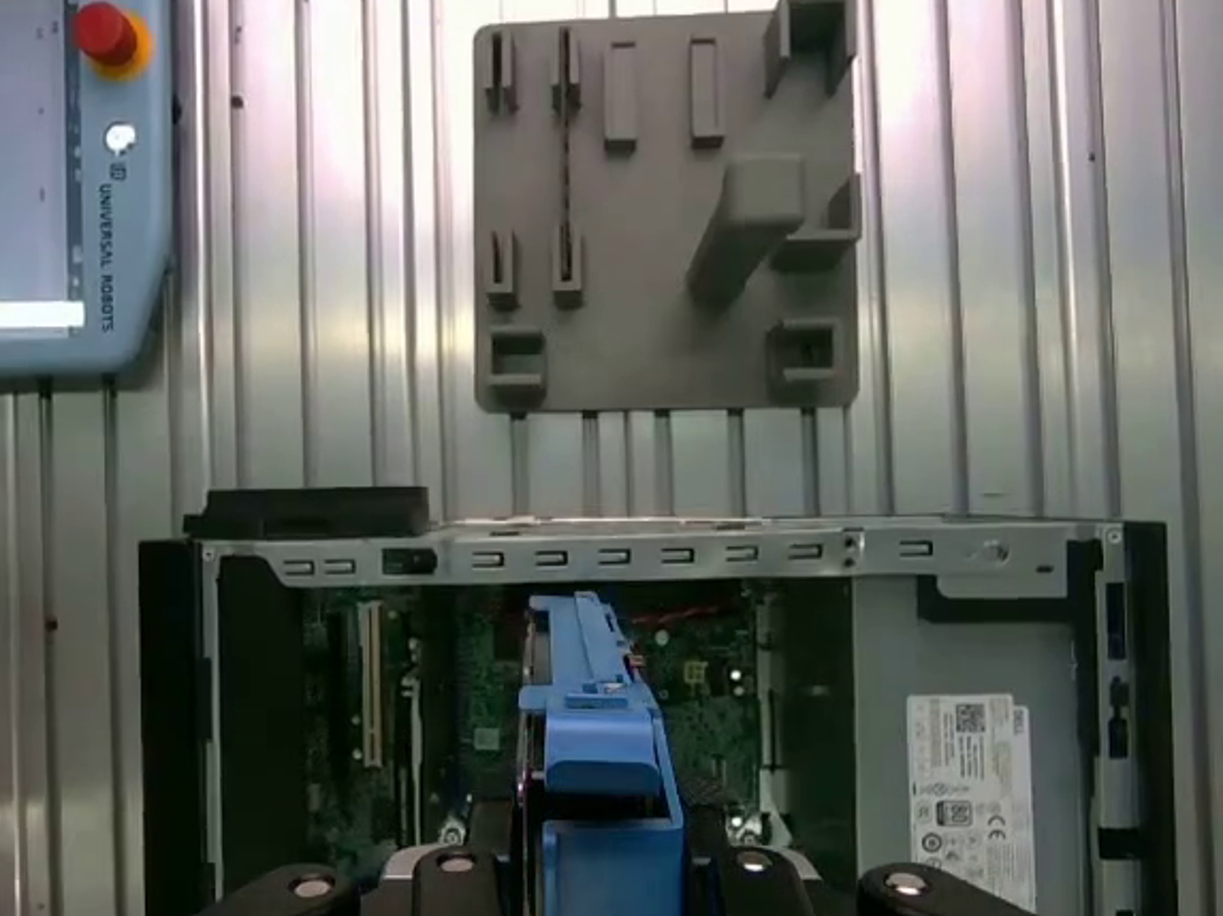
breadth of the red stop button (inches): 1.2
